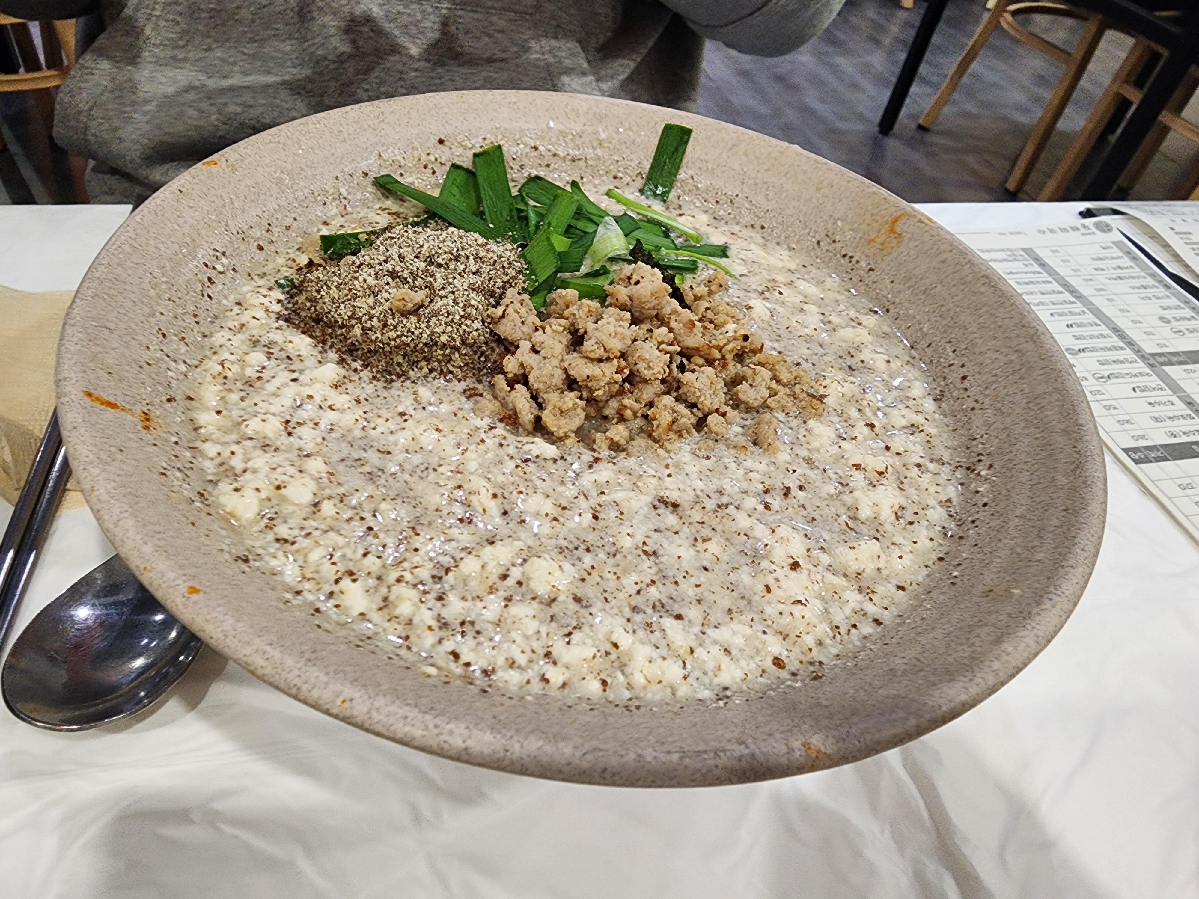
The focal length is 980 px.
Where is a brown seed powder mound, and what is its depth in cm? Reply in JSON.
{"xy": [410, 302], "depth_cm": 25.7}
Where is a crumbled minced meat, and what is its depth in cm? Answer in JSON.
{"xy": [643, 366], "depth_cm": 25.4}
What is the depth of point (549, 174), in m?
0.333
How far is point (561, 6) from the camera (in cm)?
36.0
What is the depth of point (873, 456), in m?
0.257
